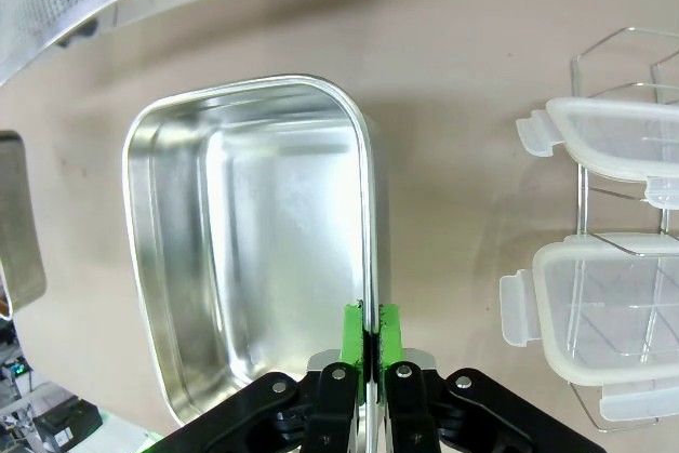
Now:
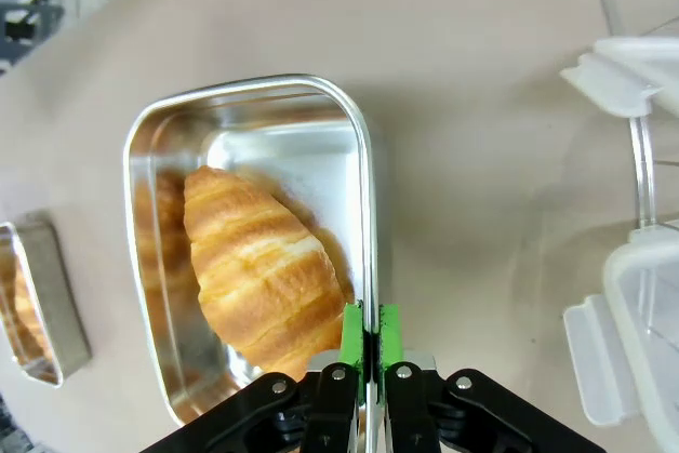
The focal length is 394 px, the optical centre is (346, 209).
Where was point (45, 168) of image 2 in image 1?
[110, 133]
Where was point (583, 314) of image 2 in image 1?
[513, 281]
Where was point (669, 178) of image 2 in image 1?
[603, 202]
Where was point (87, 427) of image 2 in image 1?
[103, 364]
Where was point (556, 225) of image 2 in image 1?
[510, 225]
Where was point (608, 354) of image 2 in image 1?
[526, 306]
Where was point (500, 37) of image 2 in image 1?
[487, 86]
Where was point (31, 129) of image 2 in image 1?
[99, 98]
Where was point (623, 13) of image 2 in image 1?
[584, 76]
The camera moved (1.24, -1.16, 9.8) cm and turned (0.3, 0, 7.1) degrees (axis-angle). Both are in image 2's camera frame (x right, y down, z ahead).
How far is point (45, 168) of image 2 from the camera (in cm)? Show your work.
Same point in image 1: (110, 133)
Lens distortion: too large to triangulate
Depth by eye ≈ 32.8 cm
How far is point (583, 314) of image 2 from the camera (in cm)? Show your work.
Same point in image 1: (513, 281)
Lens distortion: too large to triangulate
Depth by eye ≈ 15.5 cm
